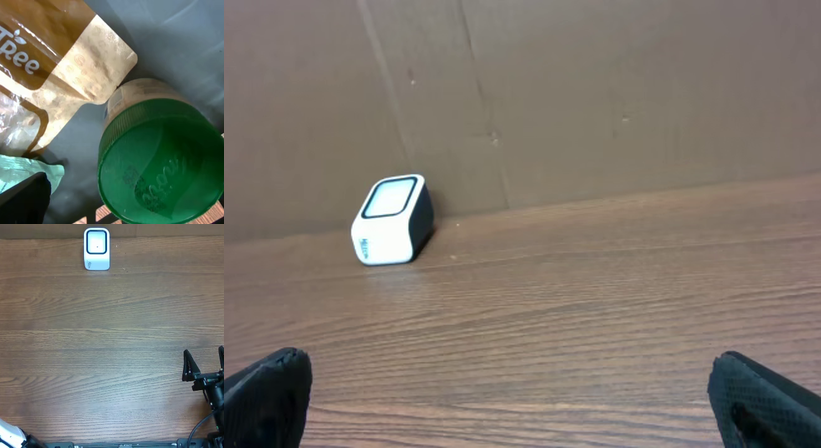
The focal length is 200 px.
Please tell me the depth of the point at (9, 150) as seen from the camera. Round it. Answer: 7 inches
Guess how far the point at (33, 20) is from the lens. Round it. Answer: 5 inches
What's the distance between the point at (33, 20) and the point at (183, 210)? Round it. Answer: 5 inches
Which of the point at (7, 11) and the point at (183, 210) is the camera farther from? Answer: the point at (7, 11)
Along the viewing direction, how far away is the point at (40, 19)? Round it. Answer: 5 inches
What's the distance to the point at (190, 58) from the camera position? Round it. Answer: 6 inches
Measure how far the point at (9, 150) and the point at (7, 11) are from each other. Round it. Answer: 4 inches
